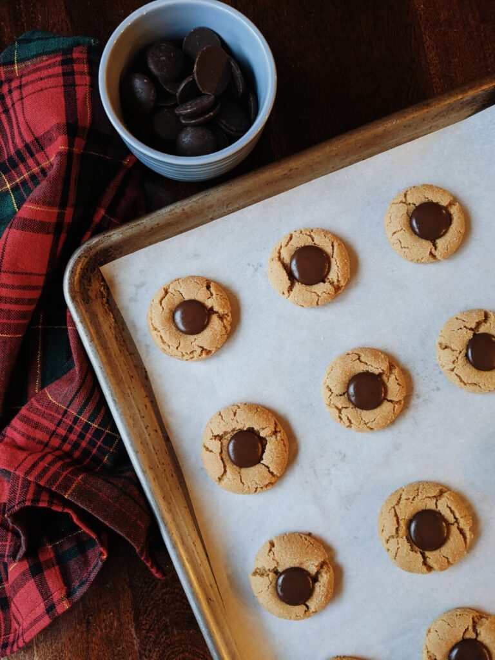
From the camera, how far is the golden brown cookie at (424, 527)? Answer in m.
0.486 m
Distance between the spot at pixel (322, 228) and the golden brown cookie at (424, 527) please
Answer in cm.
16.5 cm
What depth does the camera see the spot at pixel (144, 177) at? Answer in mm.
522 mm
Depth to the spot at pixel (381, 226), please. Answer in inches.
20.0 in
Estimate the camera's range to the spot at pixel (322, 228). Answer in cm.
50.7 cm
